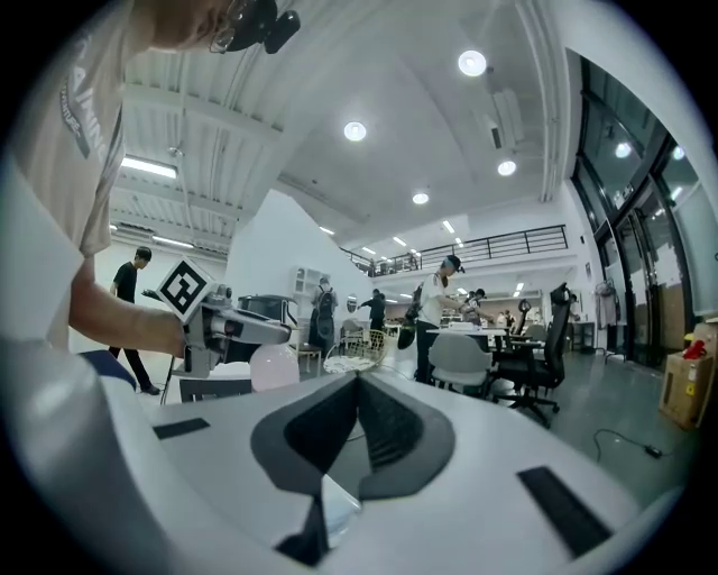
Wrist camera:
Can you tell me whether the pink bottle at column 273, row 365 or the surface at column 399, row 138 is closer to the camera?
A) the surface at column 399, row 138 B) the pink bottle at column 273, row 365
B
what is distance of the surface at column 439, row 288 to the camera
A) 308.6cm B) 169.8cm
B
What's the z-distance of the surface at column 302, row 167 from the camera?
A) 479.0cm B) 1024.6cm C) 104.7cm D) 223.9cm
A
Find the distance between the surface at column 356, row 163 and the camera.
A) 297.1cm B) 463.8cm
B
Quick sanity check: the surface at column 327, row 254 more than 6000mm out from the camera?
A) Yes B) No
B
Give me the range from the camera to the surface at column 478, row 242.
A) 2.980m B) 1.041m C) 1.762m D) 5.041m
D
